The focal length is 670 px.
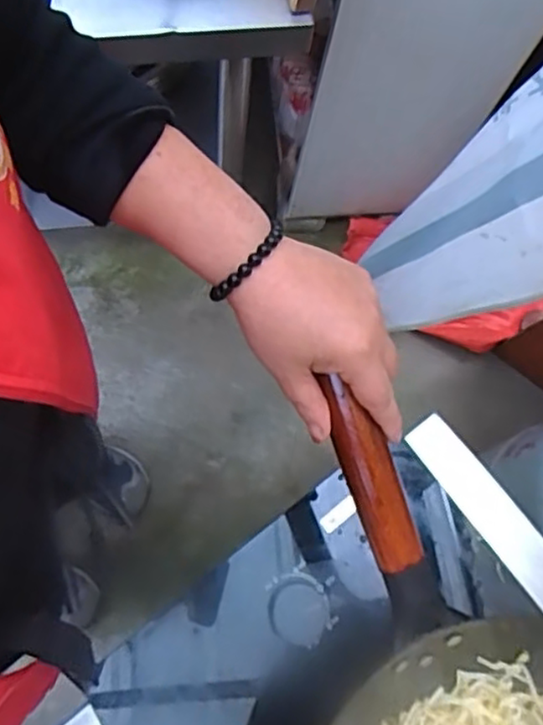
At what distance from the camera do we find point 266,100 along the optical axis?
4.626ft

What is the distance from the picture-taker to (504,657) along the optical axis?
493mm

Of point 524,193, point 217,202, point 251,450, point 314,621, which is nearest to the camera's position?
point 217,202

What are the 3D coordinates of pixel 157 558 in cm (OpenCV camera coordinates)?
(-20.6, 32.3, 126.5)

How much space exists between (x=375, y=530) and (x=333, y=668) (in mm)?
262

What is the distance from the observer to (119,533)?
127.4 cm

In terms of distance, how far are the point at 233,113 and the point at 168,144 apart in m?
0.63

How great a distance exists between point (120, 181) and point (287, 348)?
138 millimetres

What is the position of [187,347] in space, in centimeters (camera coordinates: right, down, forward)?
(-17.5, -4.4, 137.4)

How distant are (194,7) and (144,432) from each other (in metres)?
0.86

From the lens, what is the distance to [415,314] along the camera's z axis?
1126 millimetres

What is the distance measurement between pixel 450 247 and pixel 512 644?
62.0 centimetres

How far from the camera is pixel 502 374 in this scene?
1350 mm

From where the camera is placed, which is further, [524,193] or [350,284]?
[524,193]

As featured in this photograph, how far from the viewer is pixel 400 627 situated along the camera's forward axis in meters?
0.45

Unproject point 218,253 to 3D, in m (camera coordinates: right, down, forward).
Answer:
(-0.031, -0.065, 0.376)

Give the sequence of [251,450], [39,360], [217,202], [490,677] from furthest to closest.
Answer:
[251,450]
[490,677]
[217,202]
[39,360]

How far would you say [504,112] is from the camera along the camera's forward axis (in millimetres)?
799

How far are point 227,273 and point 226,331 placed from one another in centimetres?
100.7

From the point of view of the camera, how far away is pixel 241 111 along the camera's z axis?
985 millimetres

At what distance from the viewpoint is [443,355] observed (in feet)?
4.55

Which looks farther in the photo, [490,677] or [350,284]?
[490,677]
